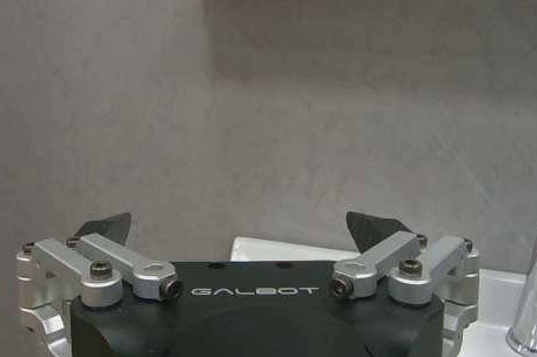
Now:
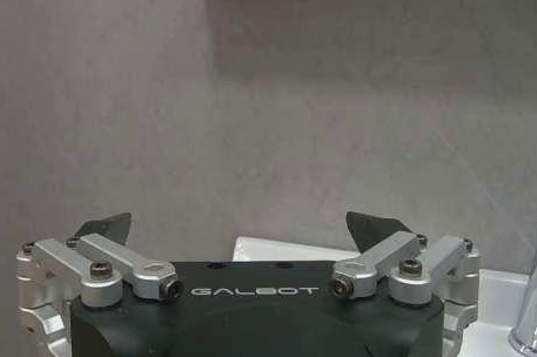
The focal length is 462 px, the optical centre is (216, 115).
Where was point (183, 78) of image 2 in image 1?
[181, 78]
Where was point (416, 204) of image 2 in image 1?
[414, 204]
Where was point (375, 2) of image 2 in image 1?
[373, 3]
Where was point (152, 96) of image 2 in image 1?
[150, 97]
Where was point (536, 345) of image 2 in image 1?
[533, 345]
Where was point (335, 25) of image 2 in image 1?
[333, 25]
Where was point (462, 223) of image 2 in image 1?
[461, 223]
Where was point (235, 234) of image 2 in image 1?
[234, 234]
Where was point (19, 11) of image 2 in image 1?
[16, 11]
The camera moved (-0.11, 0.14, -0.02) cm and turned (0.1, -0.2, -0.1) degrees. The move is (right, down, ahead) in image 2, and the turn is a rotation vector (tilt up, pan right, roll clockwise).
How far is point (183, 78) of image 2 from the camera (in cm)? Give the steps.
Same point in image 1: (181, 78)
Lens distortion: small
Without the rotation = (181, 78) rotated by (-0.1, 0.2, 0.1) degrees = (183, 79)
Parallax in y = 79 - 78 = 1 px, too small to triangulate
Estimated depth ≈ 67.6 cm
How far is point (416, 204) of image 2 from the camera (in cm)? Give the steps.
Same point in image 1: (414, 204)
Lens distortion: small
Without the rotation = (414, 204) rotated by (-0.1, 0.2, 0.1) degrees = (416, 205)
Parallax in y = 205 - 204 = 1 px, too small to triangulate
Estimated depth ≈ 64.2 cm
